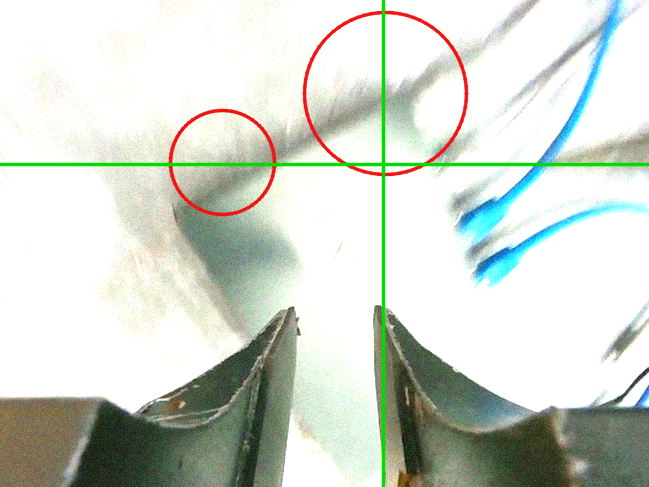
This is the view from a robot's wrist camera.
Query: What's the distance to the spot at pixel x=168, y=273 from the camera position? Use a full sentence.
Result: The image puts the spot at pixel x=168, y=273 at a depth of 182 millimetres.
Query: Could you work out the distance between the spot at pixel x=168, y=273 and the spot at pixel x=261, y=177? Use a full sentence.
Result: In the real scene, the spot at pixel x=168, y=273 and the spot at pixel x=261, y=177 are separated by 55 millimetres, point to point.
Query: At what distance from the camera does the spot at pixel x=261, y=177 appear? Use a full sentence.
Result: The image puts the spot at pixel x=261, y=177 at a depth of 166 millimetres.
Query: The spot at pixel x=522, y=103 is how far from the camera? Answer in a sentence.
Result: The camera's distance to the spot at pixel x=522, y=103 comes out to 220 millimetres.
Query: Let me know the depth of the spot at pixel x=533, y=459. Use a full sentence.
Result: The range from the camera to the spot at pixel x=533, y=459 is 37 millimetres.
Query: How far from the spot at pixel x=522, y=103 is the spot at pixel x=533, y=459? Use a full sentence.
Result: Measured in 3D, the distance from the spot at pixel x=533, y=459 to the spot at pixel x=522, y=103 is 217 millimetres.
